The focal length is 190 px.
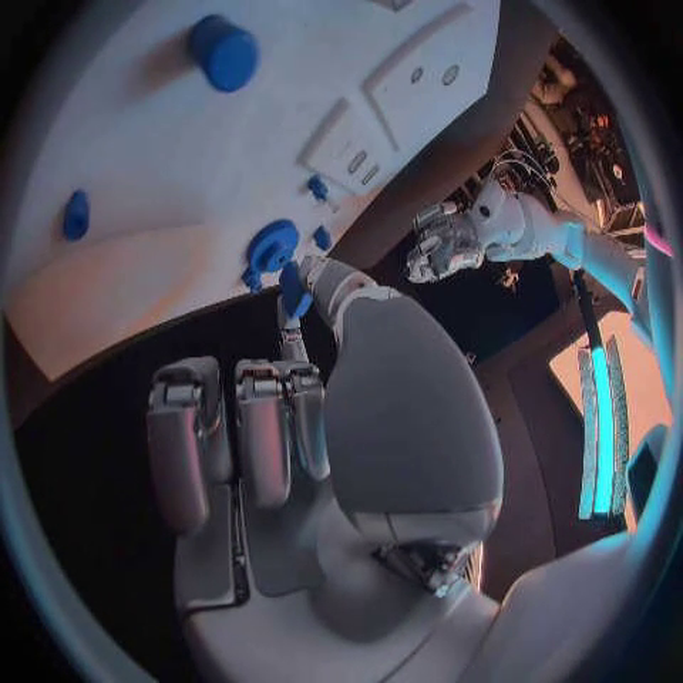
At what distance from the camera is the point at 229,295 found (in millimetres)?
217

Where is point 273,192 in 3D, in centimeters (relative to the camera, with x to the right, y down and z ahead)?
(-5.2, -9.9, 13.7)

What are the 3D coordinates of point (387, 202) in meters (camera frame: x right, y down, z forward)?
(0.089, -0.193, 0.296)

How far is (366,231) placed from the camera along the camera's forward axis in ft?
1.169

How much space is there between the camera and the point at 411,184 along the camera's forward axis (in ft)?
0.920

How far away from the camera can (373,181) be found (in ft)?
0.659

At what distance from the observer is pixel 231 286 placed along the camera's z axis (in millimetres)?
204

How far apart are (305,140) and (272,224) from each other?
7.5 centimetres

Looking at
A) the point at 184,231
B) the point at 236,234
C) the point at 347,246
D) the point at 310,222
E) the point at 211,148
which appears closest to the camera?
the point at 211,148

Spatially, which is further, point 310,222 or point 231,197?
point 310,222

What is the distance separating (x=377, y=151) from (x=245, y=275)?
179 millimetres

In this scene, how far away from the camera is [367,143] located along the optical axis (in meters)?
0.138

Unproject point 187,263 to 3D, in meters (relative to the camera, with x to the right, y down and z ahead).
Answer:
(-0.124, -0.051, 0.125)

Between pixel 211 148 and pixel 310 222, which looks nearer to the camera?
pixel 211 148

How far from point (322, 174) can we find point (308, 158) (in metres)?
0.029

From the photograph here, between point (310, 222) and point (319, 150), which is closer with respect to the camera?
point (319, 150)

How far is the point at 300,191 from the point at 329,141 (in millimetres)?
50

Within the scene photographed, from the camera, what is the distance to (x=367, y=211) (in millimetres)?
281

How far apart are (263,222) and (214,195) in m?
0.064

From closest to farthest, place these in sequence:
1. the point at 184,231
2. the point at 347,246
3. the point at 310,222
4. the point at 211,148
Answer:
1. the point at 211,148
2. the point at 184,231
3. the point at 310,222
4. the point at 347,246

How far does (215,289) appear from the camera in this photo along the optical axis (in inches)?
7.32

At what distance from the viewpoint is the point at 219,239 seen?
0.441ft

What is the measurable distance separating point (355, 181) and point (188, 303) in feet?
0.679
